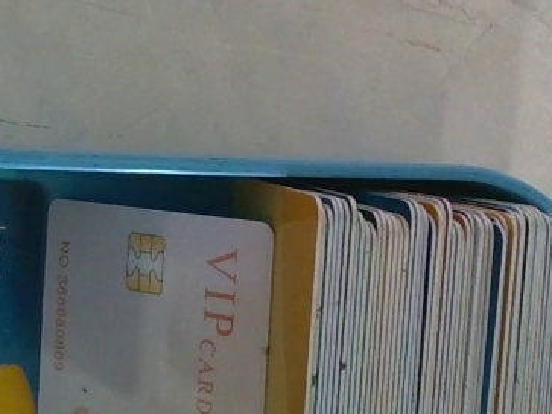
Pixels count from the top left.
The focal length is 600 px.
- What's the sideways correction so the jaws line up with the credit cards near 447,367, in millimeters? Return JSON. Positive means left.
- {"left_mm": -18}
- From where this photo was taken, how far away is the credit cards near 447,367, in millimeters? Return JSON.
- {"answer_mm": 92}
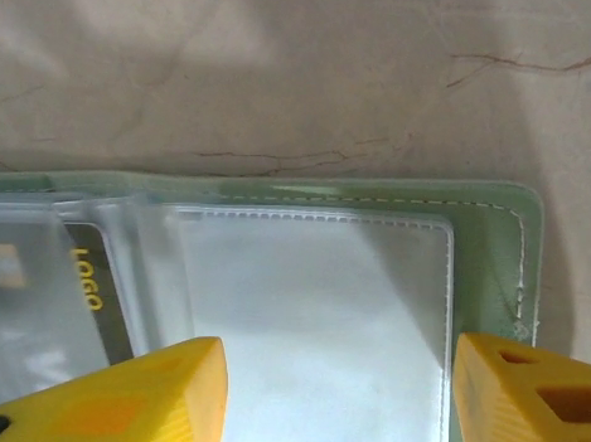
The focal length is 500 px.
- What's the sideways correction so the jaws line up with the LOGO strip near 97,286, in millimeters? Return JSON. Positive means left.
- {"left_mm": 54}
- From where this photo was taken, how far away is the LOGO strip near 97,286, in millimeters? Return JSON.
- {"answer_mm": 111}
